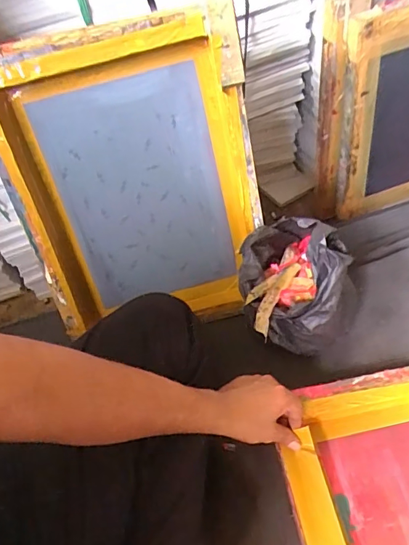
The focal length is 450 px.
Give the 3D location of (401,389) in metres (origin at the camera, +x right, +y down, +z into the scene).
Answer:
(0.283, 0.169, 0.638)

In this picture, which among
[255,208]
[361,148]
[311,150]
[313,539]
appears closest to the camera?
[313,539]

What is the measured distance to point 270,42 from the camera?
90.7 centimetres

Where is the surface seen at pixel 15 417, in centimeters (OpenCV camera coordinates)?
(-16.3, 12.5, 37.9)

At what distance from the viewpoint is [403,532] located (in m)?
0.55

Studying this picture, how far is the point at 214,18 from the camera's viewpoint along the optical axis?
1.864 feet

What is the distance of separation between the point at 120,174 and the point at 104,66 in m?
0.15

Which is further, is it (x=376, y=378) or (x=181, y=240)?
(x=181, y=240)

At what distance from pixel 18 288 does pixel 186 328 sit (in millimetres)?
526

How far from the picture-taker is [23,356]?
39.2cm

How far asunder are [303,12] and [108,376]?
31.62 inches

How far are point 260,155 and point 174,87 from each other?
1.645 ft

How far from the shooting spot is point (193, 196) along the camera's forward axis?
70.1 cm

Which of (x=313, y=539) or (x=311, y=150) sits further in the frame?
(x=311, y=150)

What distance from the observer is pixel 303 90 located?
3.220 feet

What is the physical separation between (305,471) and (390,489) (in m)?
0.12

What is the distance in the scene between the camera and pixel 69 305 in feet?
2.32

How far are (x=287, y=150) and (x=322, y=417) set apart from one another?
26.71 inches

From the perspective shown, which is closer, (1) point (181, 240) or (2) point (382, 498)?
(2) point (382, 498)

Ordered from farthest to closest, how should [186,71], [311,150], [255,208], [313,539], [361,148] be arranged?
[311,150] → [361,148] → [255,208] → [186,71] → [313,539]

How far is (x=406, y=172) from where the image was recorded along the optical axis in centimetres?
105.3

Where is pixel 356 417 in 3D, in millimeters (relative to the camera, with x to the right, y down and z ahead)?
(217, 206, 630)

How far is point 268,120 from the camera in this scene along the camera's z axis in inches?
40.14
